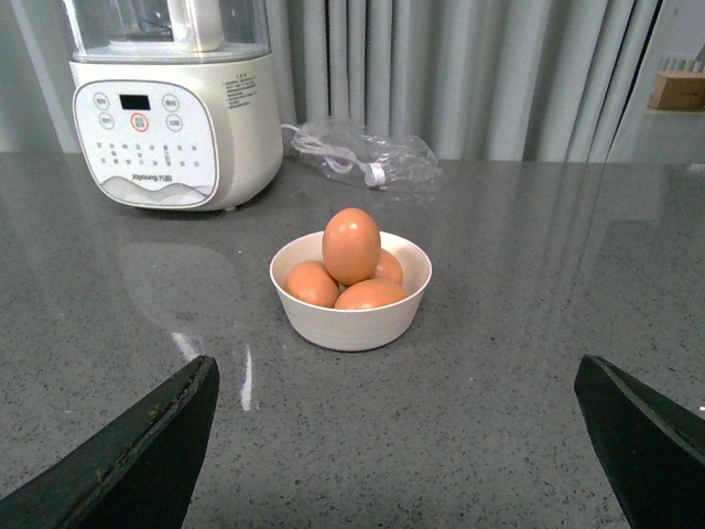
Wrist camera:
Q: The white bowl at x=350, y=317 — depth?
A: About 28.6 cm.
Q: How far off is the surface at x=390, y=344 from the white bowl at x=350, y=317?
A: About 5.4 cm apart.
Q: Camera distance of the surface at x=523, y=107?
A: Approximately 68.8 cm.
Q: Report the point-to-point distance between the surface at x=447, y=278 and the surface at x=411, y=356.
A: Approximately 11.7 cm.
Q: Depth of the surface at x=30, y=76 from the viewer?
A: I'd estimate 71.1 cm.
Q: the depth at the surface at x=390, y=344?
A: 32.4 cm from the camera.
